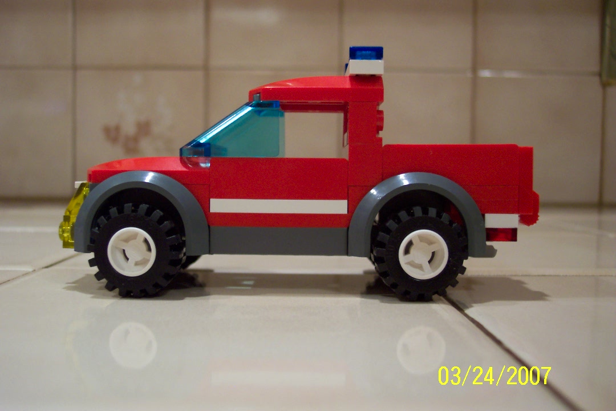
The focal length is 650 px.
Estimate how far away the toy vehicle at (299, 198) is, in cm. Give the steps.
Endpoints: (65, 210), (539, 216)
Real size ≈ 12.1 cm
Size in pixels = √((539 - 65)² + (216 - 210)²) = 474 px
Depth = focal length · real size / size in pixels = 650 · 12.1 / 474 = 16.6 cm
